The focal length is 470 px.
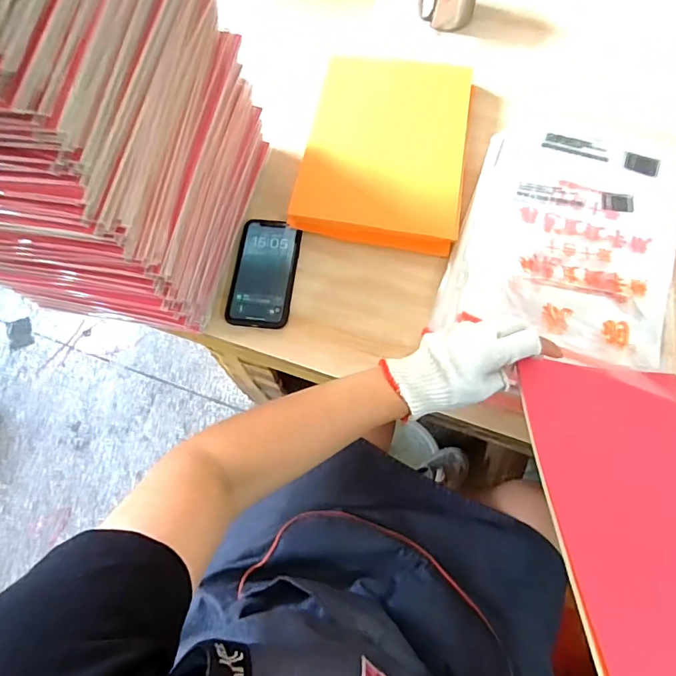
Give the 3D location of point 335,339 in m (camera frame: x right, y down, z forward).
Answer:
(-0.004, 0.002, 0.572)

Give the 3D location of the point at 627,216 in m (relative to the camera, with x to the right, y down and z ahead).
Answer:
(0.375, -0.158, 0.613)

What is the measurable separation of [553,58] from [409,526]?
2.354 feet

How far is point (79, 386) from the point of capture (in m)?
1.376

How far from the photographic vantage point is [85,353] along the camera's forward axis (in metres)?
1.412

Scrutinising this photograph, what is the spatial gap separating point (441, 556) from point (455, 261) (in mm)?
351

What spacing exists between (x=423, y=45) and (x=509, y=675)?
0.858 m

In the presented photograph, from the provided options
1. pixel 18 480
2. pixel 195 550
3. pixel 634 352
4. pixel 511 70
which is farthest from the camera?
pixel 18 480

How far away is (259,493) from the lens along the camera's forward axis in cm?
38.9

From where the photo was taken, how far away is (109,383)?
1.381m

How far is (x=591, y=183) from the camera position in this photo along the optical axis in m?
0.634

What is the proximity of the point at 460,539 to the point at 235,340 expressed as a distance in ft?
1.162

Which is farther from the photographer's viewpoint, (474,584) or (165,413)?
(165,413)

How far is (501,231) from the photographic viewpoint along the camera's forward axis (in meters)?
0.601

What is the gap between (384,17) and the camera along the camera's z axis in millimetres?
783

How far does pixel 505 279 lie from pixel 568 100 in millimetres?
322

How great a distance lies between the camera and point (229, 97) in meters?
0.512

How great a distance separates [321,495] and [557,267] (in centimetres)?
39.8

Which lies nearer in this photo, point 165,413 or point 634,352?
point 634,352

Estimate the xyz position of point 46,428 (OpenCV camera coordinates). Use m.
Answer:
(-0.824, 0.255, 1.337)

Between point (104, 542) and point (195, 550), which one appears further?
point (195, 550)

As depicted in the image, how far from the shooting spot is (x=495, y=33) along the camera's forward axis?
0.770 metres

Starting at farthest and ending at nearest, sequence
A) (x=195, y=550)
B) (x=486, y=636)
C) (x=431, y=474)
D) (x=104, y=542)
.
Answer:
(x=431, y=474)
(x=486, y=636)
(x=195, y=550)
(x=104, y=542)
